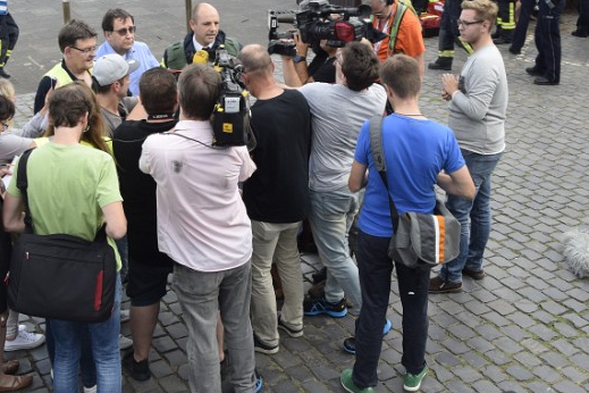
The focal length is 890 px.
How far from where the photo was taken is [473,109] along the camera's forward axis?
209 inches

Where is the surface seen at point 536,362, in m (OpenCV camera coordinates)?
(1.35, 0.93, 5.09)

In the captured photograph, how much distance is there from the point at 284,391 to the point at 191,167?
1463 mm

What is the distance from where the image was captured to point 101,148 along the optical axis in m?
3.95

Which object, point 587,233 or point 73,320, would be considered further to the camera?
point 587,233

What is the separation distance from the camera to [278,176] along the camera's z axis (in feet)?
14.9

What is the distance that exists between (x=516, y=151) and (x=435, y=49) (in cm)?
342

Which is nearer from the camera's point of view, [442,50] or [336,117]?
[336,117]

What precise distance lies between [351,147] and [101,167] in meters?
1.62

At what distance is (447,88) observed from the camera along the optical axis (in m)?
5.31

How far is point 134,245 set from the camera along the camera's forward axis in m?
4.42

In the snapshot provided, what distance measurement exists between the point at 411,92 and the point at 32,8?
33.5ft

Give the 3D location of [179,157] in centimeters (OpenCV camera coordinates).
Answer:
(-51, -17, 391)

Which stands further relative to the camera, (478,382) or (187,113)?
(478,382)

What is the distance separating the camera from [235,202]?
13.6 ft

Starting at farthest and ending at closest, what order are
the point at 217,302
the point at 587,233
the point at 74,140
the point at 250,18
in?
the point at 250,18, the point at 587,233, the point at 217,302, the point at 74,140

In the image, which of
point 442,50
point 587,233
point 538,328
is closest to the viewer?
point 538,328

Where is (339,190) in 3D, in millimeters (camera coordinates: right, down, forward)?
(245, -36, 4844)

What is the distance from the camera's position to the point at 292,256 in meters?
4.99

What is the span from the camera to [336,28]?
5202 mm

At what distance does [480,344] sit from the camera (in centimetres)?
524

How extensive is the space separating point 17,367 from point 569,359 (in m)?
3.08

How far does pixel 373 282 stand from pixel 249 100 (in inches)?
45.6
